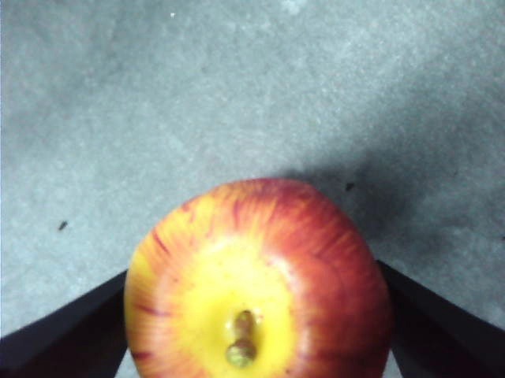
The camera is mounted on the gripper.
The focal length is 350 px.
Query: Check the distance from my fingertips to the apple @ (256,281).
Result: 0.046 meters
